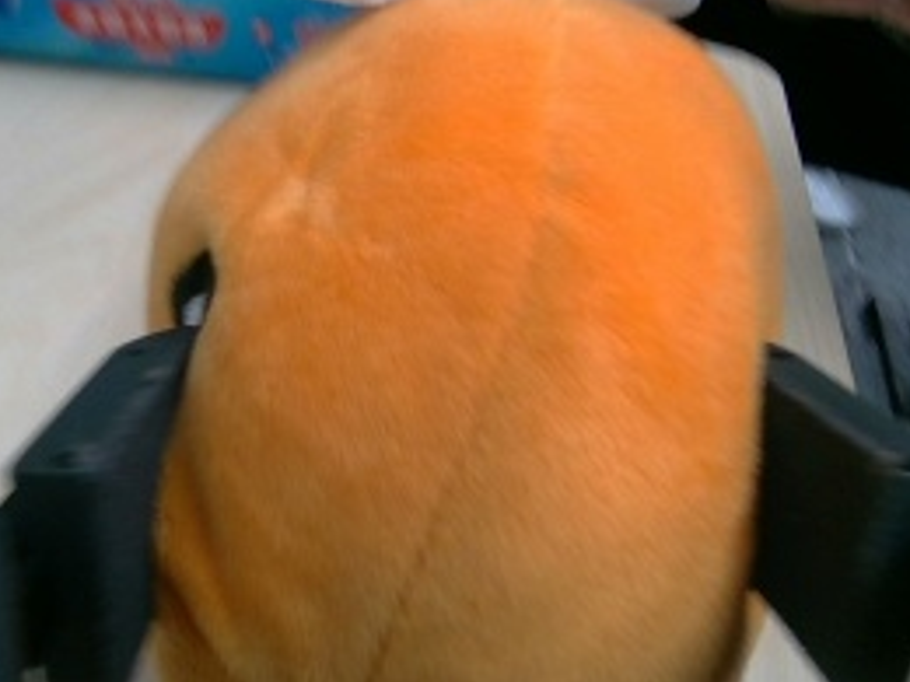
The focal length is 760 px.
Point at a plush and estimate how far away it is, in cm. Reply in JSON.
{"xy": [467, 218], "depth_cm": 7.5}
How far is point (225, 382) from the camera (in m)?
0.079
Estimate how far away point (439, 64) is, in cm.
8.3
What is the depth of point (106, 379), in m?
0.083
